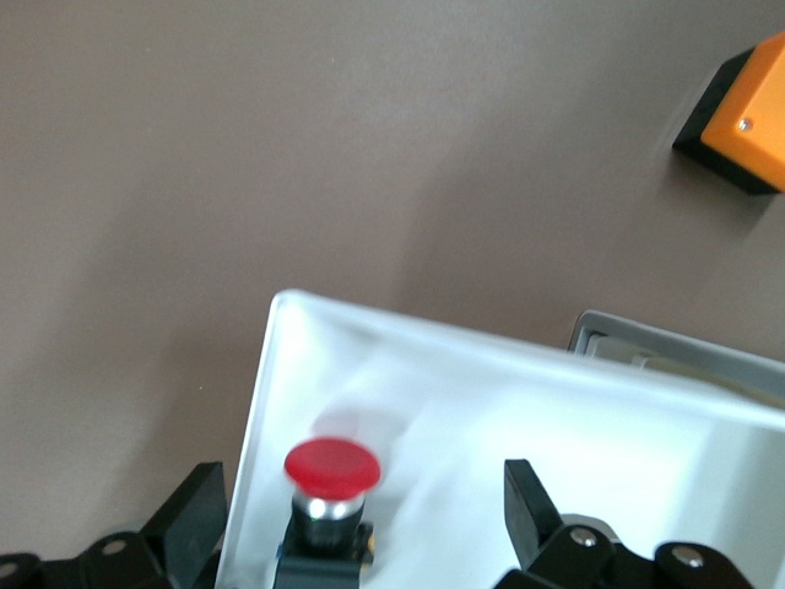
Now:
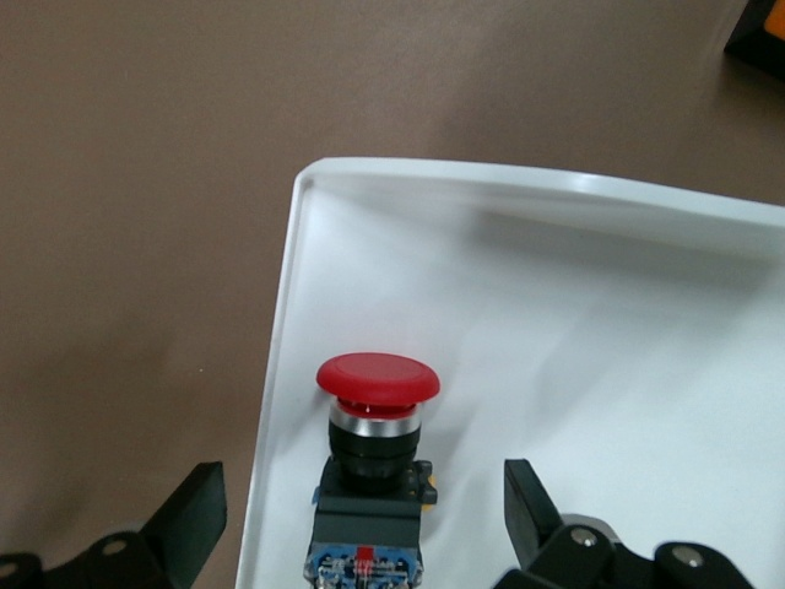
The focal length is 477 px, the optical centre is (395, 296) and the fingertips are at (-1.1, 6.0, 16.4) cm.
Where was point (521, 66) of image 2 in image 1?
[496, 146]
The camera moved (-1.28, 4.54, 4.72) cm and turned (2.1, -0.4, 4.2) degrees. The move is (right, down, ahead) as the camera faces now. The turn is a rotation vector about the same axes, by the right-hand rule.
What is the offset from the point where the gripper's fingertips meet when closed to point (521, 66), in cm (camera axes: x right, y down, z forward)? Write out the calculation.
Match in image 1: (496, 146)
Lens distortion: small
Corrected for the turn = (496, 146) rotated by (-2.1, 0.4, -4.2) degrees = (488, 158)
Disparity in y = 158 - 66 = 92 px
Pixels from centre = 158 - 296 = -138 px
Depth = (focal length * move down - pixels from centre * move ahead) / disparity = (477 * 4.54 - (-138) * 4.72) / 92 = (2165.58 - (-651.36)) / 92 = 2816.94 / 92 = 30.6 cm
Right of the camera = (x - centre x) * depth / focal length = (521 - 395) * 30.6 / 477 = 8.1 cm
Down from the camera = (y - centre y) * depth / focal length = (66 - 296) * 30.6 / 477 = -14.8 cm
From the fingertips = (right, down, depth) - fingertips = (8.1, -14.8, 30.6) - (-1.1, 6.0, 16.4) = (9.2, -20.8, 14.2) cm
Would the fingertips close on that exact spot? no
